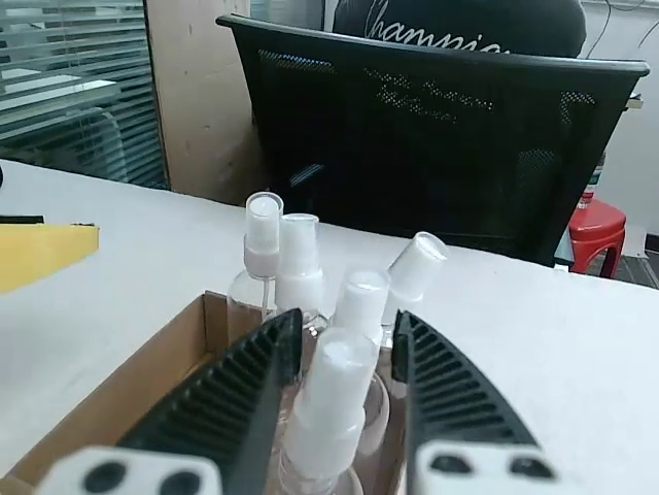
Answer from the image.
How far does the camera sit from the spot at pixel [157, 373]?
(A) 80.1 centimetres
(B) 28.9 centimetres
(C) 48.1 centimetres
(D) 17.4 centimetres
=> B
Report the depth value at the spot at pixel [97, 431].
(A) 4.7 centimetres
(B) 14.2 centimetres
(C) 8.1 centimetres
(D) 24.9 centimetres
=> D
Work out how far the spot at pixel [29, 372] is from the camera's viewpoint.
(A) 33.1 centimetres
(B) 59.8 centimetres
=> A
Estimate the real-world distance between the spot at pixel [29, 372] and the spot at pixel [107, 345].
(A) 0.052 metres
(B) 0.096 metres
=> A
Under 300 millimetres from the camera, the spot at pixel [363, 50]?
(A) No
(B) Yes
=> A
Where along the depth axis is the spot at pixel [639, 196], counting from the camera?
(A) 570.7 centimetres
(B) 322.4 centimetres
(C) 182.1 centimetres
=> C
